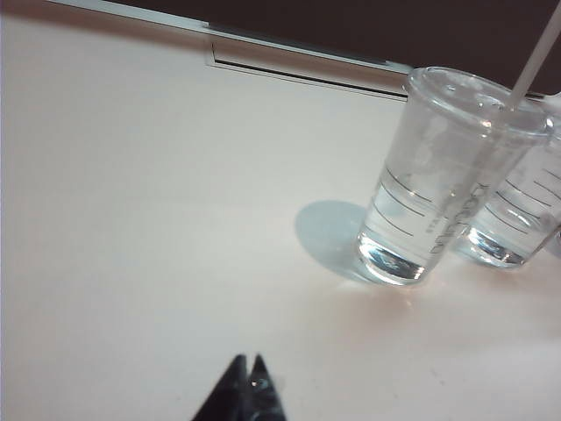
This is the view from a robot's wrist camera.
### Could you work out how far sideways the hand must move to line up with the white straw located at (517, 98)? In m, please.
0.141 m to the right

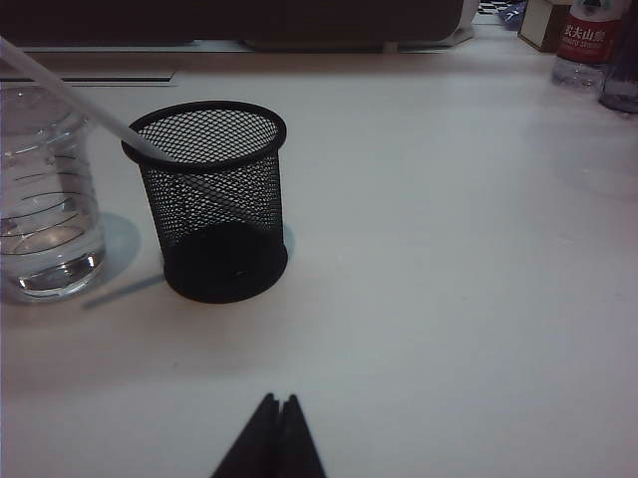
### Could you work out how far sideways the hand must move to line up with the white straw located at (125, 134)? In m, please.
0.098 m to the left

